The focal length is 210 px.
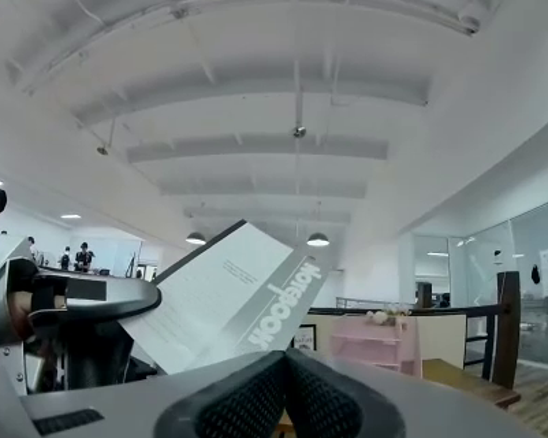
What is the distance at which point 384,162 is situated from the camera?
3.700m

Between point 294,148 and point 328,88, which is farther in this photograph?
point 294,148

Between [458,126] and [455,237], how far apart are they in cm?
299.8

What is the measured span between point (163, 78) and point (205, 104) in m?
0.727

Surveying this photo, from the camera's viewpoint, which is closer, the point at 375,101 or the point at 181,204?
the point at 375,101

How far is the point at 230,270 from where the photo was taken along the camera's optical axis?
0.209 meters

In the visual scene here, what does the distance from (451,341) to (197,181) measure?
5.340 m

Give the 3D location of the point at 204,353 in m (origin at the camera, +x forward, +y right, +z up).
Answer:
(0.142, -0.058, -0.107)

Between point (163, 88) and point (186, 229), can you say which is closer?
point (163, 88)

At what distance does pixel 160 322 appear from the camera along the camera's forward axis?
15.0 cm

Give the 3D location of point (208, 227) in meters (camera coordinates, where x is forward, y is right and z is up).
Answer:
(6.420, -2.076, -0.256)

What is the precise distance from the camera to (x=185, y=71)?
240.1 cm

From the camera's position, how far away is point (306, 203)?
209.54 inches

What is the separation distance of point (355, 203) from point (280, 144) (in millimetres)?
2493

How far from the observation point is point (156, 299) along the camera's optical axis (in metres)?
0.159

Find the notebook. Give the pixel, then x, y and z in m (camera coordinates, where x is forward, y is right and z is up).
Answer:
(227,296), at (0.186, -0.045, -0.073)

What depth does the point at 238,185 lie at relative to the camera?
16.577ft

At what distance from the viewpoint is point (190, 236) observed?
4970 millimetres
